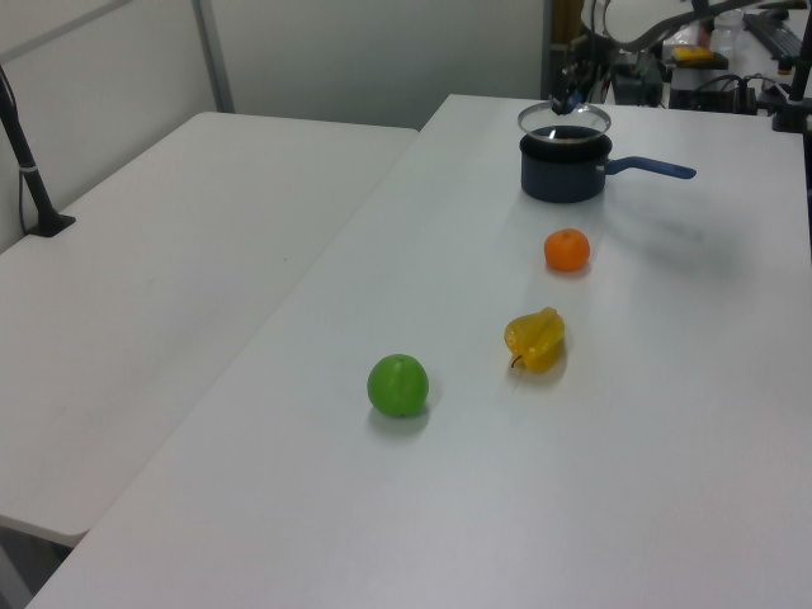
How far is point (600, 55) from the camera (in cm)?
128.1
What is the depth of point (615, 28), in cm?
110.8
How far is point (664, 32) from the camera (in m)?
1.08
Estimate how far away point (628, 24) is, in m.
1.09
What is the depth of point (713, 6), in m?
1.01
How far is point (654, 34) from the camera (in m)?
1.09
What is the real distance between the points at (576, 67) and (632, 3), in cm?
23.6
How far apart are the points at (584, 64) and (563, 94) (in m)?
0.06
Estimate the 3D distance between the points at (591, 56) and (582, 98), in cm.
14.3
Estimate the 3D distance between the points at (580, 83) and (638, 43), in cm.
23.1
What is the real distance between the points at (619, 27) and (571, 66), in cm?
21.1
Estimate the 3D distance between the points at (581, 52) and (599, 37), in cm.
3.9
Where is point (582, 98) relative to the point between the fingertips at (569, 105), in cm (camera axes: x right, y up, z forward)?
2.7, 1.6, 0.7
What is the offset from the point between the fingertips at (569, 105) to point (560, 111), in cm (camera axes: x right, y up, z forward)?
-2.2, -1.6, -2.8
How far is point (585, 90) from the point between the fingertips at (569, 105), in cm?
3.9
